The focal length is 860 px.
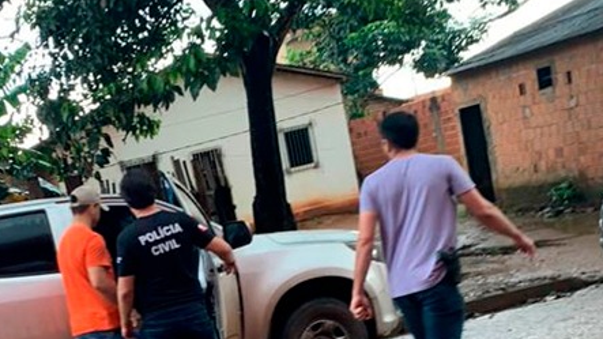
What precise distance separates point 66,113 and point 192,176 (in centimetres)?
283

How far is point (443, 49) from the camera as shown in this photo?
23.0m

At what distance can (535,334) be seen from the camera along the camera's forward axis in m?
7.21

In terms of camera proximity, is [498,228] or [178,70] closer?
[498,228]

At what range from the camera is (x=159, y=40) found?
8.68 meters

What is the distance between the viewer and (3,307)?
503 centimetres

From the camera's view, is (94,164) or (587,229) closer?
(94,164)

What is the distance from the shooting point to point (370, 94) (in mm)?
21843

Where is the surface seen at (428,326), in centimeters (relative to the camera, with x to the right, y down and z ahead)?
(62, 77, 429)

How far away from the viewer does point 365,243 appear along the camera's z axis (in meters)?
4.40

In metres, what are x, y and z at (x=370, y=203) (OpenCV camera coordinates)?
(0.35, 0.17, 4.41)

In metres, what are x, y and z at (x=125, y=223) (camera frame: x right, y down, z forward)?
(-1.18, 0.36, 5.66)

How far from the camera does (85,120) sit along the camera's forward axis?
910 cm

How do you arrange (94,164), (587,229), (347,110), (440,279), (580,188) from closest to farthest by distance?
(440,279)
(94,164)
(587,229)
(580,188)
(347,110)

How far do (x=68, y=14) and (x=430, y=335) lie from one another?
18.0ft

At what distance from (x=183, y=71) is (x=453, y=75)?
1041 cm

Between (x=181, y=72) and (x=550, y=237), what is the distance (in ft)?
23.4

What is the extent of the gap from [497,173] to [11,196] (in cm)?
1075

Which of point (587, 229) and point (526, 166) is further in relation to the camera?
point (526, 166)

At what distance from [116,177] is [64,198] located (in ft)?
29.4

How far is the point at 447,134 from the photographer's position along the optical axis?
1811 cm

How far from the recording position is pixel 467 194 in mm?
4294

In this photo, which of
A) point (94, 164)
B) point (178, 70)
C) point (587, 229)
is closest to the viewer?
point (178, 70)
